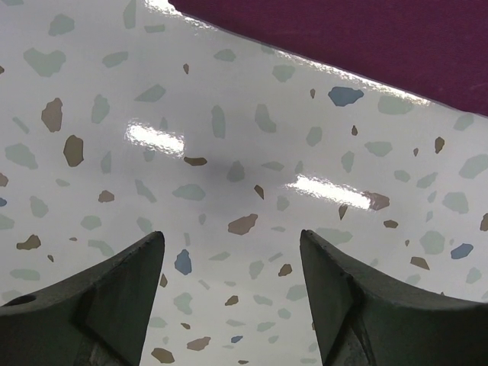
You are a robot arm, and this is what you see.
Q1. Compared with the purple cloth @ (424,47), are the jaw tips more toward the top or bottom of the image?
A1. Bottom.

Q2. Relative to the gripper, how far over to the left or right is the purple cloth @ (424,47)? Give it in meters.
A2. Right by 0.100 m.

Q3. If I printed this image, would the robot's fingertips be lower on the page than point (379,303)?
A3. No.

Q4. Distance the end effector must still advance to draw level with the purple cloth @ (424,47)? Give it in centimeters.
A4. 7.4 cm.

